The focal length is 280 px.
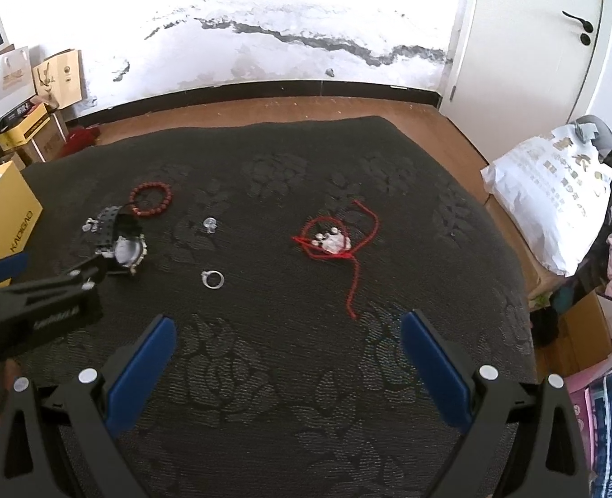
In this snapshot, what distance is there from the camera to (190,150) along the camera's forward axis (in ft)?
1.259

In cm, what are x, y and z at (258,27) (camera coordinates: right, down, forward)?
(-22.8, -114.4, 108.8)

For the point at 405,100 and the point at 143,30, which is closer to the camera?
the point at 143,30

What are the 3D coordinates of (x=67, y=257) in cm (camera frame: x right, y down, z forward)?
(-30.1, 1.5, 25.5)

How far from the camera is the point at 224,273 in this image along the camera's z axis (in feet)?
0.870

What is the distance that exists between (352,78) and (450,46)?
707 millimetres

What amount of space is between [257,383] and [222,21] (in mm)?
1556

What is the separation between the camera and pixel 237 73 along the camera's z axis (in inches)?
50.53

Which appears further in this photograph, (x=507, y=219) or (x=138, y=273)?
(x=507, y=219)

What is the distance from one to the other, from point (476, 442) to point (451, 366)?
0.105 ft

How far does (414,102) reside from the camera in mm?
1542

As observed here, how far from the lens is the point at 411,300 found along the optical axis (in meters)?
0.259

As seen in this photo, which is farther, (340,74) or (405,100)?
(405,100)

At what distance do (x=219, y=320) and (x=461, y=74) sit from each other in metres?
1.774

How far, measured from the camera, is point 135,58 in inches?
41.12

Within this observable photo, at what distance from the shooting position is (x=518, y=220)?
1.919 feet

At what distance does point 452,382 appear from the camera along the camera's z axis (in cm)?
7.0
